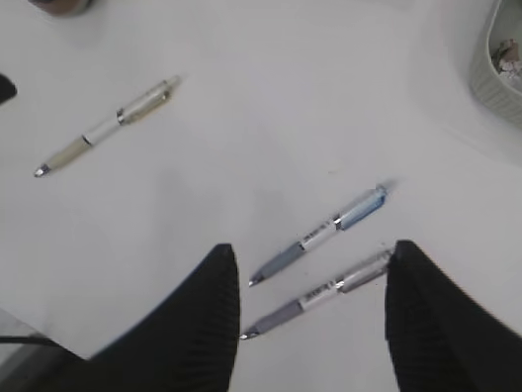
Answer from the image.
Input: Find the left/right offset of the white pen near x=159, y=94 relative to the tips of the gripper.
(1) left by 127 millimeters
(2) right by 127 millimeters
Output: 1
Input: Is the grey pen near x=373, y=198 found on the right side of the jaws from the camera's view?
(1) Yes
(2) No
Output: 1
Input: distance from camera to the white pen near x=159, y=94?
(1) 432 millimeters
(2) 237 millimeters
Output: 1
Input: what depth is the grey pen near x=373, y=198 at
(1) 409 millimeters
(2) 785 millimeters
(3) 1508 millimeters
(4) 2897 millimeters
Output: 1
